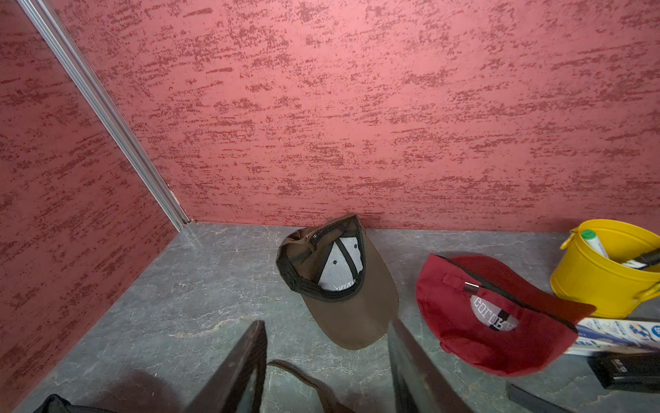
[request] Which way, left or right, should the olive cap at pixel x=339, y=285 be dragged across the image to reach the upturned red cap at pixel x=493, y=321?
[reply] Right
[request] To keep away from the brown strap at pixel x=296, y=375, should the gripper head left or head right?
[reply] Right
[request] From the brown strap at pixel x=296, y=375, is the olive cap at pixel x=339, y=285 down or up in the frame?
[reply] Up
